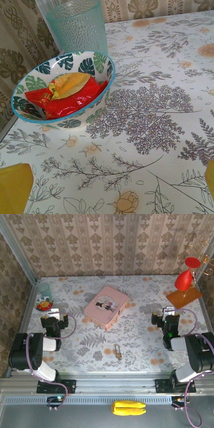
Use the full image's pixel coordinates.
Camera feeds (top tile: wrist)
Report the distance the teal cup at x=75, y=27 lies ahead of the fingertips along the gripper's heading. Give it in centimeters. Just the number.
17.3
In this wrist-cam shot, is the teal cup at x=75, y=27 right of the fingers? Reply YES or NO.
NO
